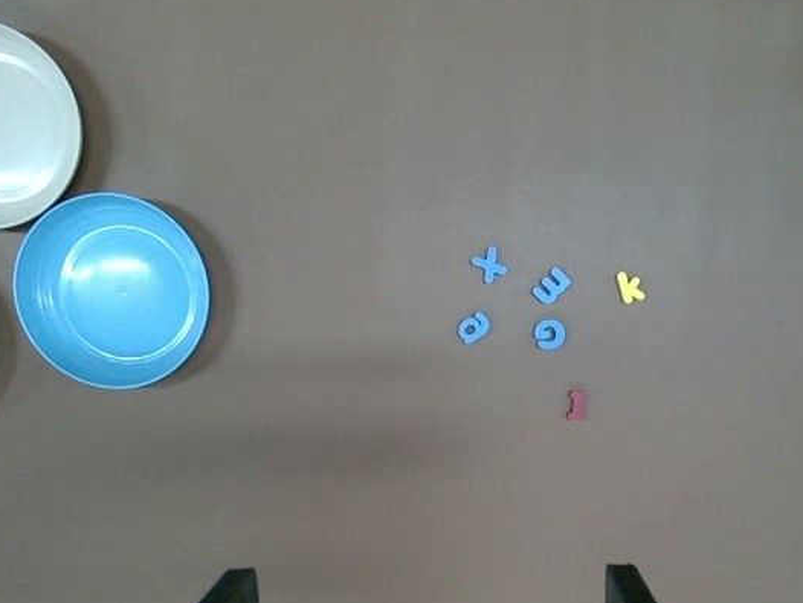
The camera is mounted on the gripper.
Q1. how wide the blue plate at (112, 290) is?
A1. ~19.7 cm

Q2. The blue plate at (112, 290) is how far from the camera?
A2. ~61.4 cm

